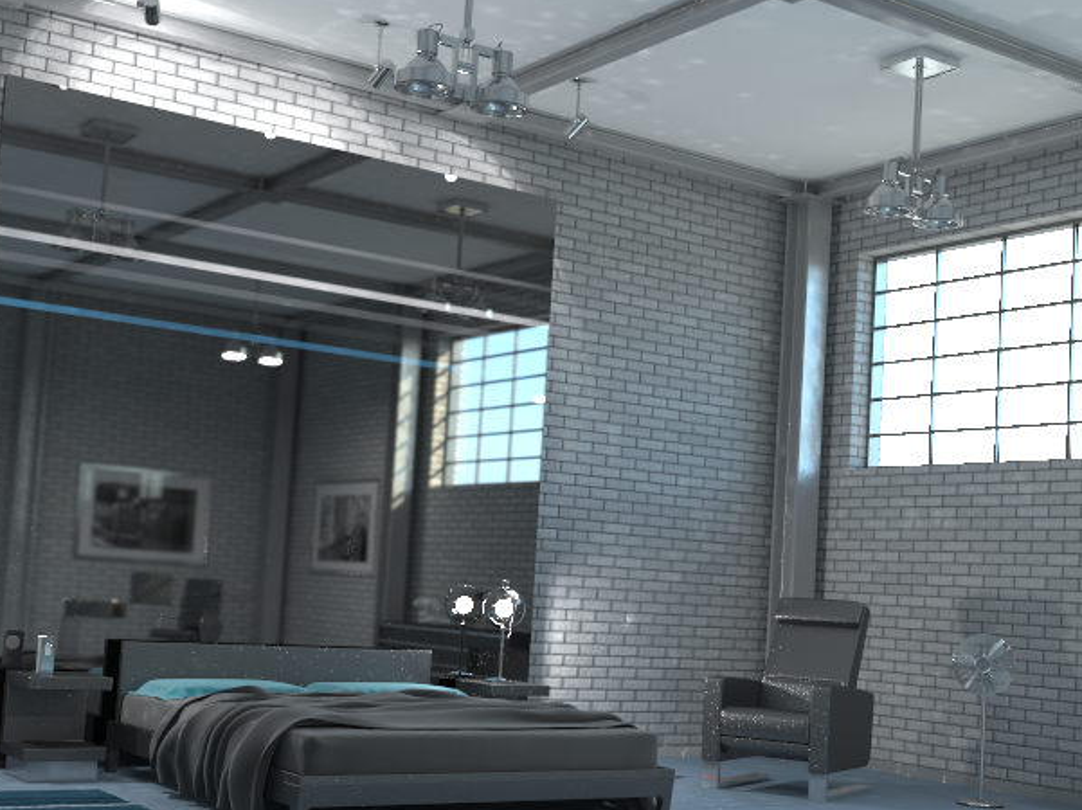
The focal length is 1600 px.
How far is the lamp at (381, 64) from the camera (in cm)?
850.5
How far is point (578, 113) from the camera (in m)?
9.168
